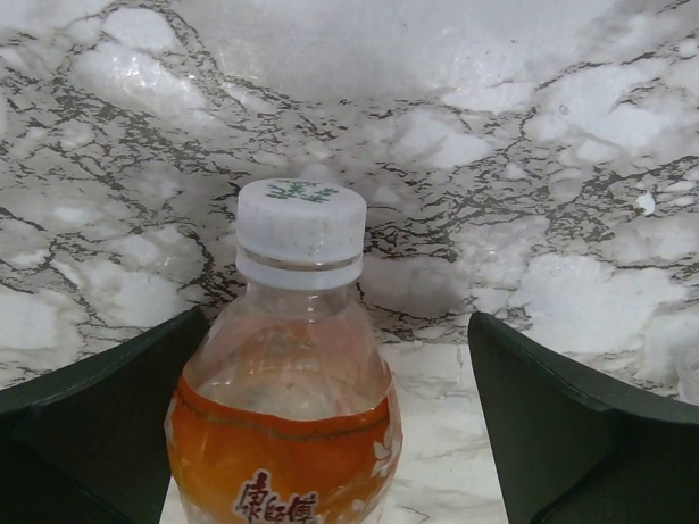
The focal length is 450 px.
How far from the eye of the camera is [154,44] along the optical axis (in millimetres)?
121

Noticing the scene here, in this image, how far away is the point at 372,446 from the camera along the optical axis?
4.24 inches

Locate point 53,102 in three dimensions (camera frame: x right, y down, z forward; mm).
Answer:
(-83, -44, 125)

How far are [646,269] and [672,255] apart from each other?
10 millimetres

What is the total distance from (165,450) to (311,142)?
0.314 feet

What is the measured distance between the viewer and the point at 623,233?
0.501 ft

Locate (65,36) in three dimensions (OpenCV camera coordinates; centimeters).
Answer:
(-7.6, -6.0, 11.9)

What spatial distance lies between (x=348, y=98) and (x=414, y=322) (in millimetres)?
79

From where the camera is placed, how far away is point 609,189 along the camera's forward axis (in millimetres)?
146

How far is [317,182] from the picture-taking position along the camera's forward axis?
136mm

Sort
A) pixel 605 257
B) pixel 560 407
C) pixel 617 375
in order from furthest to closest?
pixel 617 375 > pixel 605 257 > pixel 560 407

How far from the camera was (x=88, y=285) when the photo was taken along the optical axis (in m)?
0.15

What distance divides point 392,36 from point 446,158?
1.51 inches

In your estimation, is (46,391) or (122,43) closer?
(46,391)

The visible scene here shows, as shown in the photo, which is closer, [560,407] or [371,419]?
[560,407]

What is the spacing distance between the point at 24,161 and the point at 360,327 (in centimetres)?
11.0

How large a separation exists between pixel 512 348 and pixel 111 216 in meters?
0.12

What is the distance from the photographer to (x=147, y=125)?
5.07 inches

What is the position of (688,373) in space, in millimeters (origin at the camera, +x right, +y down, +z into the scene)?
(140, 46, 179)

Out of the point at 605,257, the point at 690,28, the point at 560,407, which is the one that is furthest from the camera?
the point at 605,257

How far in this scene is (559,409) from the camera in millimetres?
83

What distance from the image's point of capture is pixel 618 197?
14.7 centimetres

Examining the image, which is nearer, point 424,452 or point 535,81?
point 535,81
